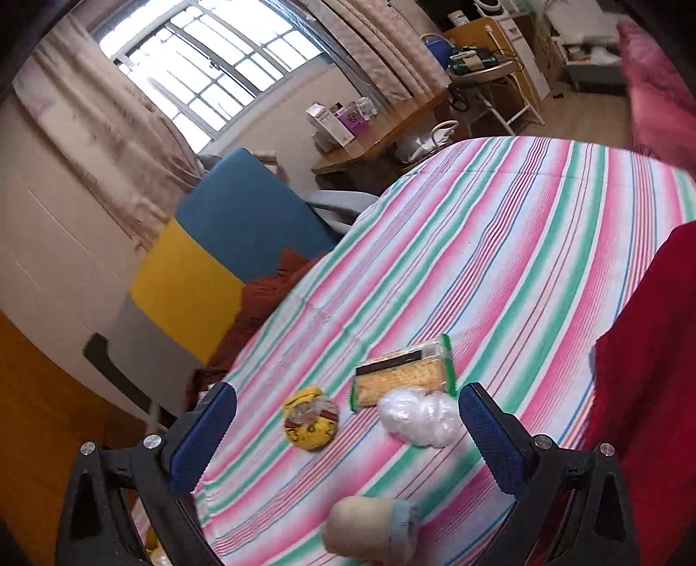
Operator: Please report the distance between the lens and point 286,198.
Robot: 915 mm.
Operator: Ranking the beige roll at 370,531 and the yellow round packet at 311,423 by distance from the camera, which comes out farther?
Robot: The yellow round packet.
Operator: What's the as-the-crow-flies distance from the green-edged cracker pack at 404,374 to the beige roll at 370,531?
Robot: 141 mm.
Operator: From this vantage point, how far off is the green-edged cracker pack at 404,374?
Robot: 235 mm.
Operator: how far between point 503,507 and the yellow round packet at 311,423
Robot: 192 mm.
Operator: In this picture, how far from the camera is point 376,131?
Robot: 846 mm.
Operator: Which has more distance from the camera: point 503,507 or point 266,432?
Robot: Point 266,432.
